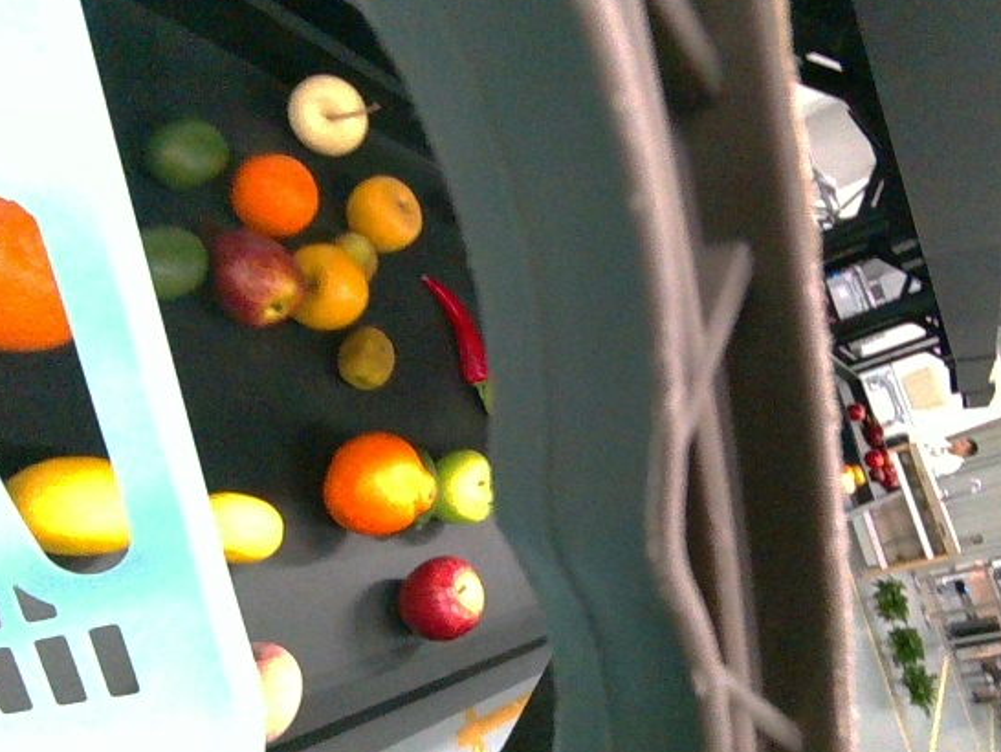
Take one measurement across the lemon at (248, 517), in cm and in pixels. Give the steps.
Actual span ≈ 5.0 cm
Opposite edges: (243, 494), (259, 561)
Apparent span = √((259 - 243)² + (561 - 494)²) = 69 px
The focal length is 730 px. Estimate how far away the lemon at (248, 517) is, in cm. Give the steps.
Distance from the camera = focal length × actual span / apparent span = 730 × 5.0 / 69 = 52.9 cm
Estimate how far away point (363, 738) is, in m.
0.575
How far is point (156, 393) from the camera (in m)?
0.199
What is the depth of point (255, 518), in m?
0.517
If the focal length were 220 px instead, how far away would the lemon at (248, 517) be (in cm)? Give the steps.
Distance from the camera = focal length × actual span / apparent span = 220 × 5.0 / 69 = 15.9 cm
